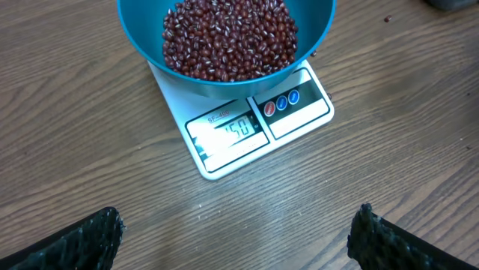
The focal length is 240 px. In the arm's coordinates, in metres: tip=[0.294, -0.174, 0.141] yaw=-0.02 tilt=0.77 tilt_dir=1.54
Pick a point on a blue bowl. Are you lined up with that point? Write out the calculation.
Blue bowl: pixel (142, 13)
Where the gripper would land if lowered vertically: (236, 218)
Error right in the image ~ -0.085 m
Error up in the image ~ 0.168 m
Image right, in the arm's axes = (cos(yaw), sin(yaw)) = (cos(-0.02), sin(-0.02)) = (1.000, -0.020)
Image up, in the arm's axes = (-sin(yaw), cos(yaw)) = (0.020, 1.000)
Move = error right * image right + error up * image up = -0.085 * (1.000, -0.020) + 0.168 * (0.020, 1.000) = (-0.082, 0.170) m
New position = tip + move = (0.294, -0.174) + (-0.082, 0.170) = (0.212, -0.004) m
Length of the move = sqrt((-0.082)**2 + 0.170**2) = 0.189 m
Lined up (within 0.02 m)? 0.189 >= 0.02, so no
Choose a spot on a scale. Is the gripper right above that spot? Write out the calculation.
Scale: pixel (233, 130)
Where the gripper would land if lowered vertically: (236, 218)
Error right in the image ~ -0.004 m
Error up in the image ~ 0.081 m
Image right, in the arm's axes = (cos(yaw), sin(yaw)) = (cos(-0.02), sin(-0.02)) = (1.000, -0.020)
Image up, in the arm's axes = (-sin(yaw), cos(yaw)) = (0.020, 1.000)
Move = error right * image right + error up * image up = -0.004 * (1.000, -0.020) + 0.081 * (0.020, 1.000) = (-0.002, 0.081) m
New position = tip + move = (0.294, -0.174) + (-0.002, 0.081) = (0.292, -0.093) m
Length of the move = sqrt((-0.002)**2 + 0.081**2) = 0.081 m
Lined up (within 0.02 m)? 0.081 >= 0.02, so no
